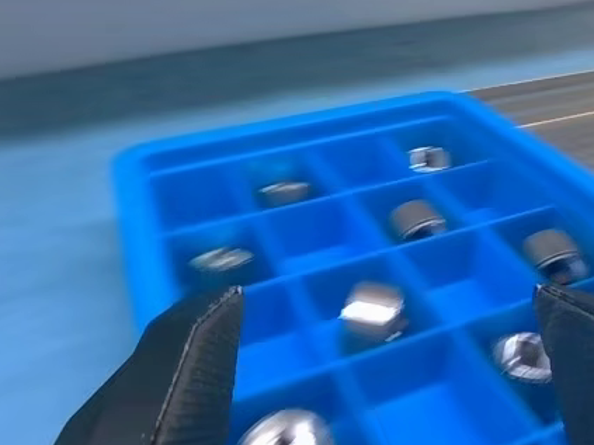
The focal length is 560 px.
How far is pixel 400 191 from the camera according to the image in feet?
1.041

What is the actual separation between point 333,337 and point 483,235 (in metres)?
0.095

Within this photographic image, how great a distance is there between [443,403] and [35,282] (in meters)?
0.237

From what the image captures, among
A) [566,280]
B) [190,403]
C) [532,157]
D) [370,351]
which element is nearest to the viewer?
[190,403]

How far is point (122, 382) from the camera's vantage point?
0.231ft

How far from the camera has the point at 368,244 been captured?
287 millimetres

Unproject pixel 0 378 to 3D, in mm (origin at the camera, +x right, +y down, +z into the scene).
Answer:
(-141, 75, 266)

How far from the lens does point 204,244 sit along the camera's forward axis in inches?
11.39

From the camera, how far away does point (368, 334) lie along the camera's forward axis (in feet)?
0.776

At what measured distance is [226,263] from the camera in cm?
27.7

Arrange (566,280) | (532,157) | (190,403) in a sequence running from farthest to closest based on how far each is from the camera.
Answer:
(532,157), (566,280), (190,403)

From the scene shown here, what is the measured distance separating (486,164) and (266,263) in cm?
14.9

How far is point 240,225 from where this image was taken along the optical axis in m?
0.293

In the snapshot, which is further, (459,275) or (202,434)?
(459,275)

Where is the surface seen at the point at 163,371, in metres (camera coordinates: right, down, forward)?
(-0.017, 0.019, 0.071)

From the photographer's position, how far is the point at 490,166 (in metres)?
0.331

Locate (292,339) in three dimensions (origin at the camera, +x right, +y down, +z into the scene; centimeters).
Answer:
(-0.2, 5.4, 25.2)

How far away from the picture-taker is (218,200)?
0.338 meters

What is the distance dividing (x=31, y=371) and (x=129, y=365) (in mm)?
227

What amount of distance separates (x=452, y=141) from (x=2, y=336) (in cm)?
29.0

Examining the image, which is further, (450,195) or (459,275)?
(450,195)

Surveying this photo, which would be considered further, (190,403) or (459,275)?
(459,275)

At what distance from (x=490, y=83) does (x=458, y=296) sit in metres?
0.324
